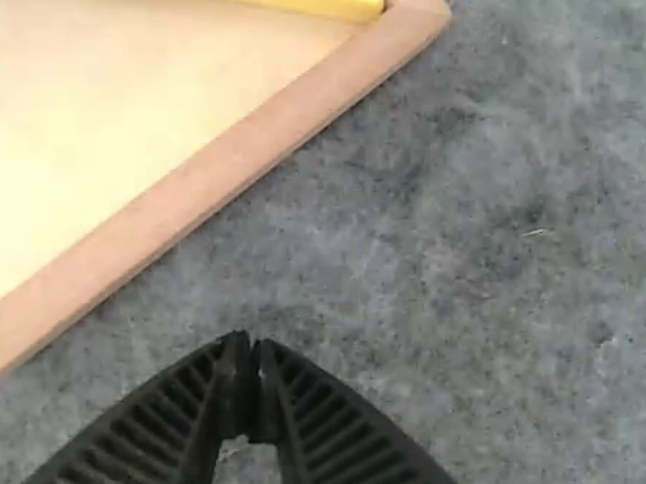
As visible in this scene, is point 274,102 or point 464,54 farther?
point 464,54

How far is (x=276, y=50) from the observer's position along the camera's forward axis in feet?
0.454

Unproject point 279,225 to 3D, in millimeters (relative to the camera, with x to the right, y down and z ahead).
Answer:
(-9, -4, 138)

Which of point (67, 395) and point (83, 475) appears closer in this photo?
point (83, 475)

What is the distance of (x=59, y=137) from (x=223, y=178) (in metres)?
0.033

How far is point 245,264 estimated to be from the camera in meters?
0.136

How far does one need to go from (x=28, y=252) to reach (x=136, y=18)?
0.053 metres

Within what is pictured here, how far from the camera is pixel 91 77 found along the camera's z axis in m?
0.129

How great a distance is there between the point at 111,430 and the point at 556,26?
0.133 metres

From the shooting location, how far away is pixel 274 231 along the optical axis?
0.453ft

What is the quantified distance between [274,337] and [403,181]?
4.4 centimetres

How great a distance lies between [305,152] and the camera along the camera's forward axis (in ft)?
0.466

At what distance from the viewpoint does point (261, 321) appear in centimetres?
13.5

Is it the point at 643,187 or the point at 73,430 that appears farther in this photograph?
the point at 643,187

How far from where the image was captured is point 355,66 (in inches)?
5.36

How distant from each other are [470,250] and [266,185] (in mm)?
47

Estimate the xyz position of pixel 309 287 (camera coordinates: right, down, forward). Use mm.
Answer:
(-3, 10, 138)

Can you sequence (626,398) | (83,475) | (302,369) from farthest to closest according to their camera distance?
(626,398)
(302,369)
(83,475)

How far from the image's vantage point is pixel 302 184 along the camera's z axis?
141 mm

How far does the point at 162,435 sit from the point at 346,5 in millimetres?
95

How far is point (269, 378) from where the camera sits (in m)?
0.112

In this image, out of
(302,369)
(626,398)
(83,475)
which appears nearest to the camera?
(83,475)

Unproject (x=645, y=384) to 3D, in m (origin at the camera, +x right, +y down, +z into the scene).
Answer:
(0.072, 0.032, 0.149)
